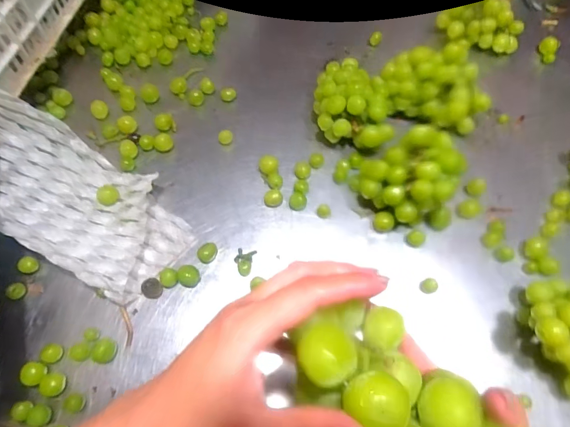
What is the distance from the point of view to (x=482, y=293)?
19.61 inches

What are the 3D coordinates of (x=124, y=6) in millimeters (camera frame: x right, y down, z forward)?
(-297, -383, 695)

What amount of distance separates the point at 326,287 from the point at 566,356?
374 millimetres

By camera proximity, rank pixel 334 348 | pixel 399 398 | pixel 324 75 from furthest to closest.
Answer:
1. pixel 324 75
2. pixel 334 348
3. pixel 399 398

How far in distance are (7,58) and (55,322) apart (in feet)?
1.171

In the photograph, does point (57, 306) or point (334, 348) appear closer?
point (334, 348)

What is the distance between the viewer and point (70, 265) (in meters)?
0.462

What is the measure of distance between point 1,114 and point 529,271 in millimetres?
751

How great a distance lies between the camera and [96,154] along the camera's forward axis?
55.2 cm

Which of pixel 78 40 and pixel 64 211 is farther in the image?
pixel 78 40

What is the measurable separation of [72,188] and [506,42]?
2.511 ft

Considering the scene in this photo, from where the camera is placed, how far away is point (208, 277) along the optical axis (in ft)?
1.642

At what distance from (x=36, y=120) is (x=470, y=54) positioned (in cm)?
73.0

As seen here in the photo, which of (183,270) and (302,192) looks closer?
(183,270)

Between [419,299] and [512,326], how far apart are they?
4.42 inches

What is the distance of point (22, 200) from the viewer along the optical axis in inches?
19.08

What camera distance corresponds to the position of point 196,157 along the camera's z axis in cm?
59.1

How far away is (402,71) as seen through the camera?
0.569 meters

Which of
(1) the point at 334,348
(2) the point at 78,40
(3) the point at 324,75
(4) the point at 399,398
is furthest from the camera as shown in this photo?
(2) the point at 78,40

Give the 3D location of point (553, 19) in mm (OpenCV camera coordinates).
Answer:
(523, -378, 734)

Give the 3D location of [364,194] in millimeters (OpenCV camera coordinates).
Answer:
(109, -26, 516)

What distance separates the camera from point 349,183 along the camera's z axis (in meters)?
0.561

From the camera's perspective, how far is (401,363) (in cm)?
19.7
